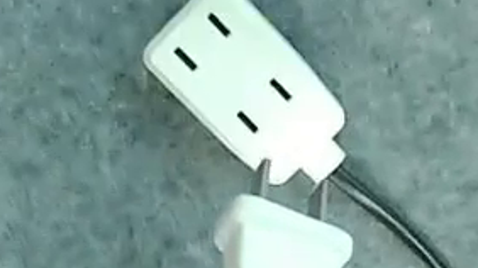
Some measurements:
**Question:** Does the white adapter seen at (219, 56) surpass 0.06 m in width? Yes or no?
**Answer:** no

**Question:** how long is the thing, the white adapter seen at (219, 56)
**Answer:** Looks like 56 mm.

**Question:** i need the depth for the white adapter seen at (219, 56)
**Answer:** About 189 mm from the camera.

